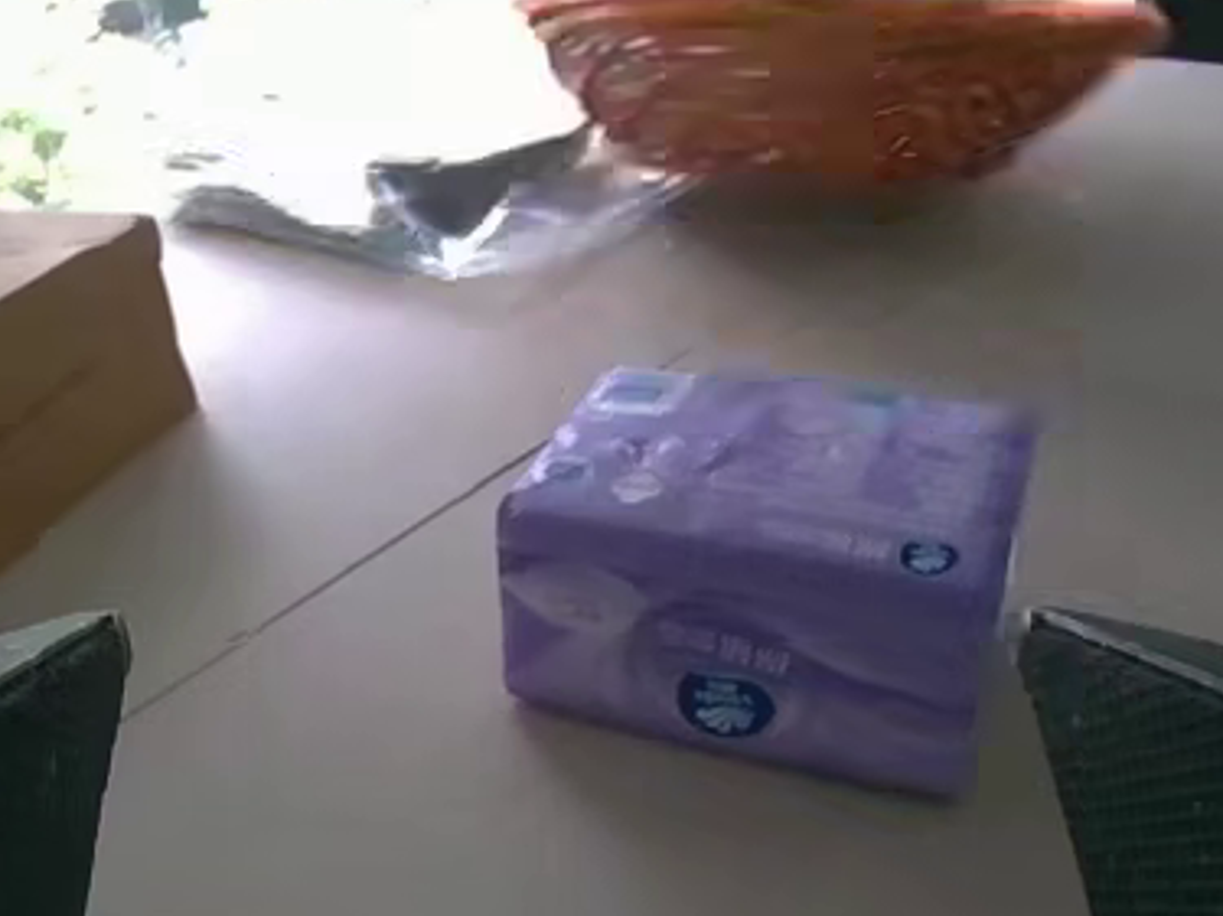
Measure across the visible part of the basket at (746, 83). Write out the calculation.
Real span: about 20.2 cm
Edge pixels: (559, 76), (1081, 96)
Span in the image = sqrt((1081 - 559)^2 + (96 - 76)^2) = 522 px
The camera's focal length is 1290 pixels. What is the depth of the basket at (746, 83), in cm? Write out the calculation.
Distance = focal length * real span / span in the image = 1290 * 20.2 / 522 = 49.9 cm
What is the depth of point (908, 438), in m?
0.290
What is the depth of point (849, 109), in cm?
49.2
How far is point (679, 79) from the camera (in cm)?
51.1
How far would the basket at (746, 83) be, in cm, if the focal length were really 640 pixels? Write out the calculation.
Distance = focal length * real span / span in the image = 640 * 20.2 / 522 = 24.8 cm
